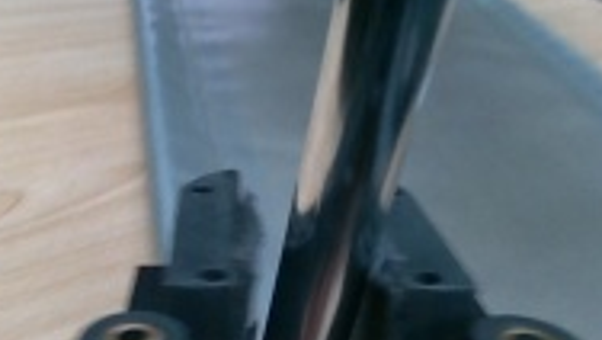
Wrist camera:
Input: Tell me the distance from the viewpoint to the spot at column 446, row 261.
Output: roughly 8.3 cm
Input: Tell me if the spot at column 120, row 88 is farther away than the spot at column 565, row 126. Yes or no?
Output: no
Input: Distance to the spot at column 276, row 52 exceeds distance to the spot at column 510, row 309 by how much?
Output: roughly 13.9 cm
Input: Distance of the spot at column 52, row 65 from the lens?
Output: roughly 32.1 cm
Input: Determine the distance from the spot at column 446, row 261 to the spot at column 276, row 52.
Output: roughly 30.8 cm
